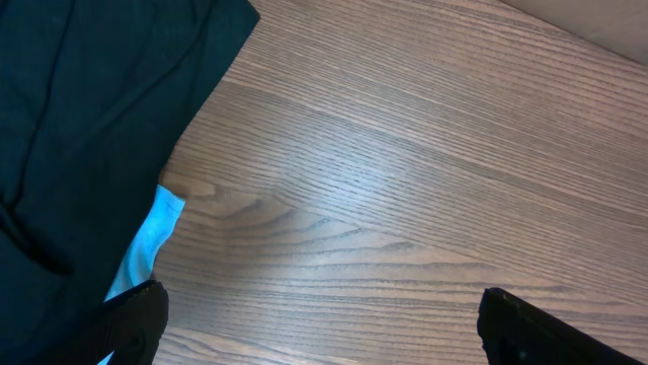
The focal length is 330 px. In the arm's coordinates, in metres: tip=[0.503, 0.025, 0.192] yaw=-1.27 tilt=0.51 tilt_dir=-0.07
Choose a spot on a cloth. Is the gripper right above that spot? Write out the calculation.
Cloth: pixel (115, 64)
Where the gripper would land: (278, 224)
Gap right in the picture ~ -0.125 m
Gap up in the picture ~ 0.124 m
Picture right, in the arm's axes = (cos(yaw), sin(yaw)) = (cos(-1.27), sin(-1.27)) = (0.296, -0.955)
Picture up, in the arm's axes = (-sin(yaw), cos(yaw)) = (0.955, 0.296)
Move = gap right * picture right + gap up * picture up = -0.125 * (0.296, -0.955) + 0.124 * (0.955, 0.296) = (0.081, 0.156) m
New position = tip + move = (0.503, 0.025) + (0.081, 0.156) = (0.584, 0.181) m
Length of the move = sqrt(0.081**2 + 0.156**2) = 0.176 m
Lined up (within 0.02 m)? 0.176 >= 0.02, so no
